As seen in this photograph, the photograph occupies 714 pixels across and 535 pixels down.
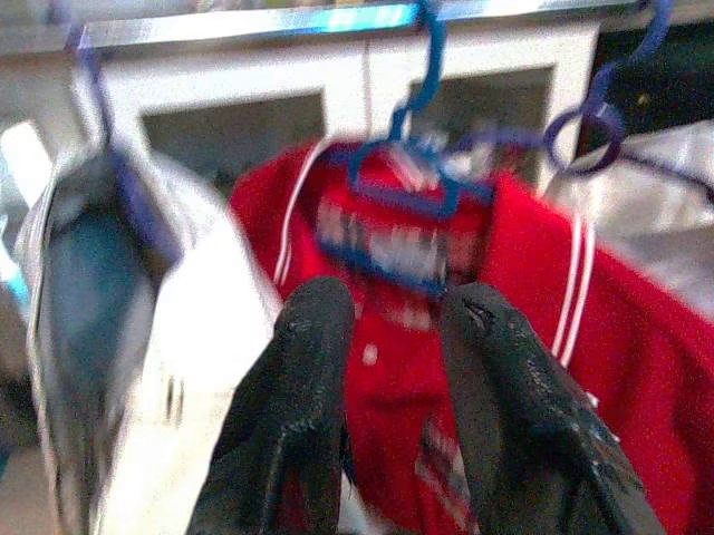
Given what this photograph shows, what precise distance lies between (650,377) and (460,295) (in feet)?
0.56

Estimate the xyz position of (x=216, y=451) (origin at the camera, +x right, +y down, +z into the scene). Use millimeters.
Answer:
(-21, 27, 64)

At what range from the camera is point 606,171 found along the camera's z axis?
1.214 feet

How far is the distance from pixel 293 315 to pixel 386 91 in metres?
0.61

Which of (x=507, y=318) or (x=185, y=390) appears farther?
(x=185, y=390)

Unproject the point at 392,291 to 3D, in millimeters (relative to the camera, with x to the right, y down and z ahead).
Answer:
(20, 17, 307)

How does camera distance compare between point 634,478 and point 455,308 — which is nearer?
point 634,478

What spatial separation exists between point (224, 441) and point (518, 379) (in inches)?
1.70

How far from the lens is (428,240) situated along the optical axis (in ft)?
0.93

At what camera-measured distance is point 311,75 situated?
0.59 m

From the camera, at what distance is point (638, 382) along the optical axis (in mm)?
211

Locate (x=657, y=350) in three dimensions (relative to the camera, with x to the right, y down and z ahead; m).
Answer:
(0.133, 0.038, 0.203)

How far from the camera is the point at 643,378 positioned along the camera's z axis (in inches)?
8.25

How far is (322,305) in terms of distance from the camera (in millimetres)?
82

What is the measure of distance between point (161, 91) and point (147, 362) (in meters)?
0.51

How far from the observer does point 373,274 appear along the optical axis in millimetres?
312

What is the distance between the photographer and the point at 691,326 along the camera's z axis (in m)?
0.19

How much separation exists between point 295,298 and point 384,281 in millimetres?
222

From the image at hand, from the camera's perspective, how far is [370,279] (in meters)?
0.32

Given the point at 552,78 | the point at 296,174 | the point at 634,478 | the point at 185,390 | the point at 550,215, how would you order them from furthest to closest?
the point at 552,78 → the point at 296,174 → the point at 550,215 → the point at 185,390 → the point at 634,478

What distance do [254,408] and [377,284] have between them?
0.823ft

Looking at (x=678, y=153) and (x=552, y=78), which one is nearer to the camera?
(x=678, y=153)

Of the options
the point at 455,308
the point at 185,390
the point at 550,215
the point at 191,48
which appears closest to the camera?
the point at 455,308
